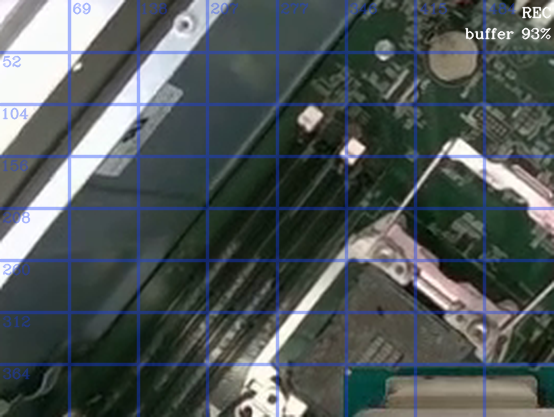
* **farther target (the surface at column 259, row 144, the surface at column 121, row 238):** surface at column 259, row 144
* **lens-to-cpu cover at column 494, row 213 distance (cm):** 32
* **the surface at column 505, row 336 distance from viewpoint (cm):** 31
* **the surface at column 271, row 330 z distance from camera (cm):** 33
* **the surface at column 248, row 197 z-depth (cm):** 33
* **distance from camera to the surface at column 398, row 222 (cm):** 32
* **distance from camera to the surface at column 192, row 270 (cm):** 34
